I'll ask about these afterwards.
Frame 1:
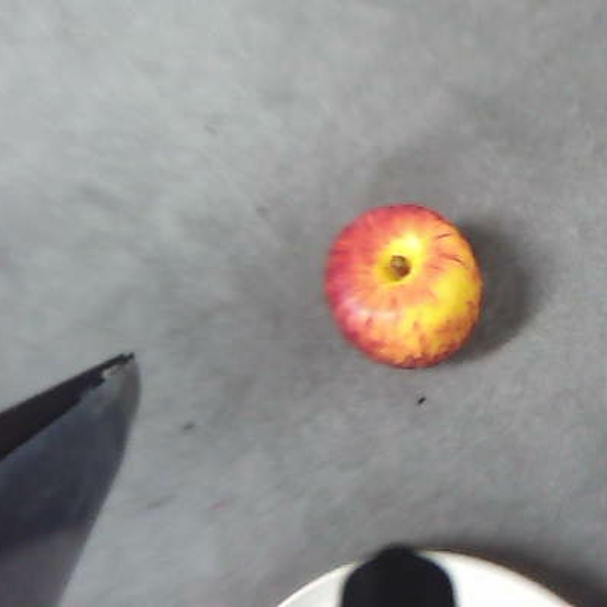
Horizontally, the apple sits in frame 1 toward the right.
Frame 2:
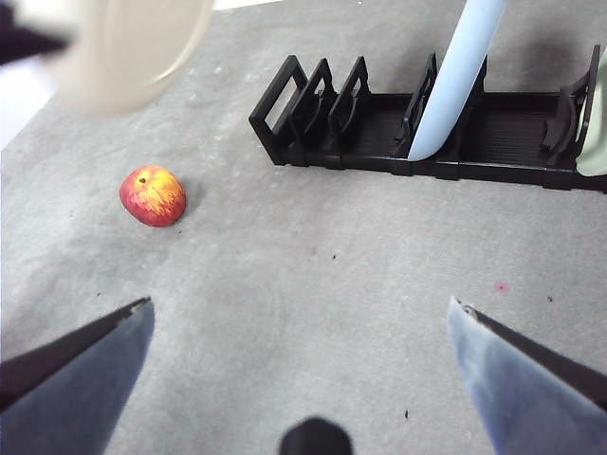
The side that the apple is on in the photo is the left.
